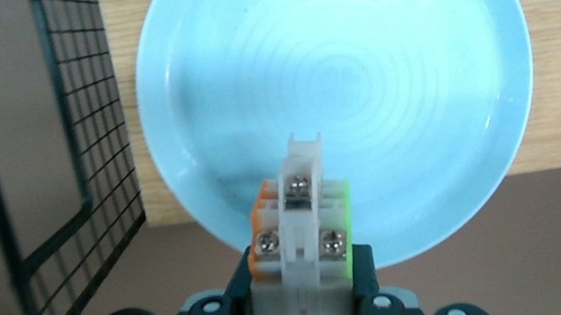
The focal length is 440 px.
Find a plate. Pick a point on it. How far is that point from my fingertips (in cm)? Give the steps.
Where the fingertips would meet: pixel (309, 270), depth ≈ 16.4 cm
Plate: pixel (334, 8), depth ≈ 21.8 cm
Ahead = object depth - fingertip depth = 21.8 - 16.4 = 5.4 cm
Right of the fingertips ≈ 0.9 cm
Down from the fingertips ≈ -11.1 cm
Straight-line distance = √(ahead² + right² + down²) = √(5.4² + 0.9² + (-11.1)²) = 12.4 cm
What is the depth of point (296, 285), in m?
0.13
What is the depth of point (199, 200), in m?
0.21
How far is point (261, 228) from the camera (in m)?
0.14
